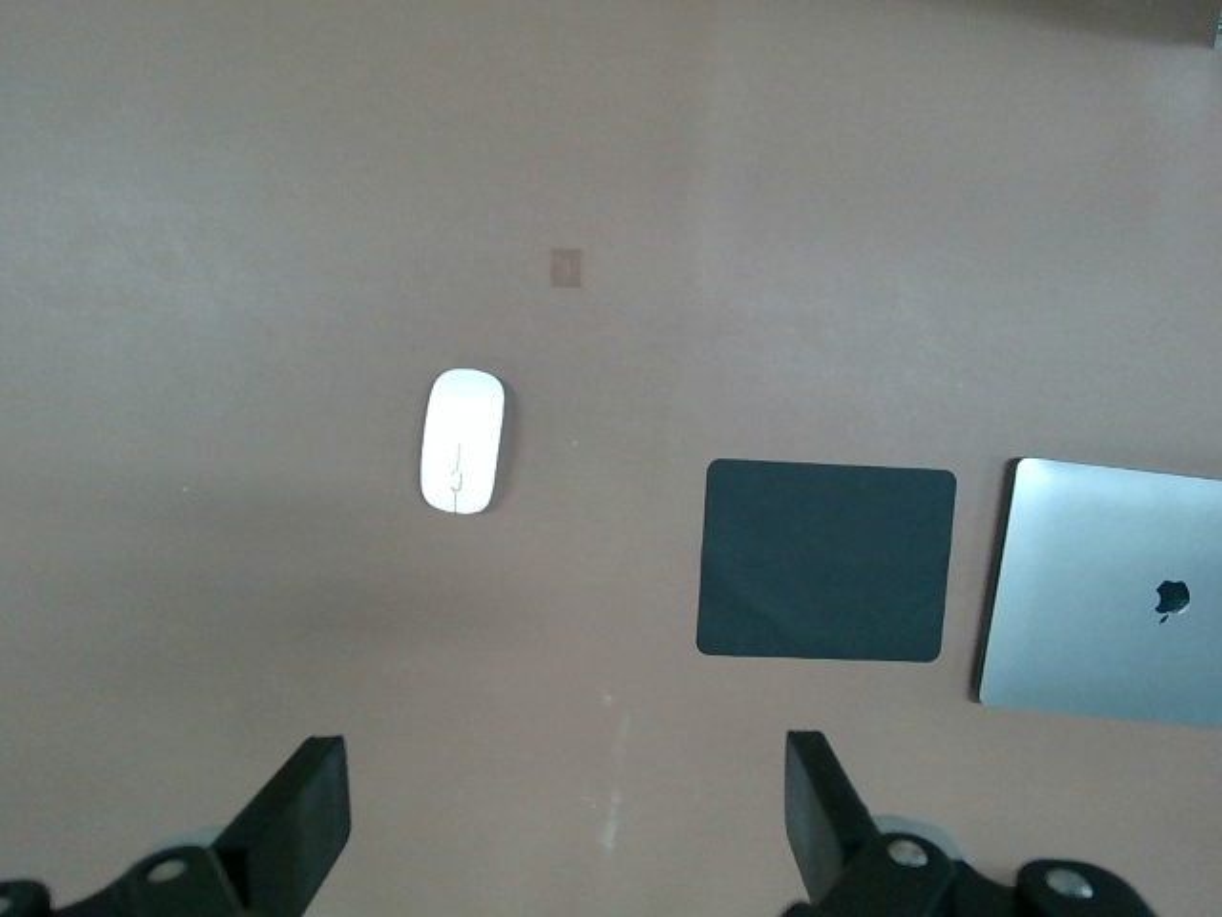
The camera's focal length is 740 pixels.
> Should the camera pan left to bring the closed laptop to the centre of the shot?
no
> If I stand where the camera is, which way do I move my hand to go from the closed laptop to the mouse, left or right?
left
> If a level laser beam moves downward across the image from its top, which of the closed laptop or the mouse does it cross first?
the mouse
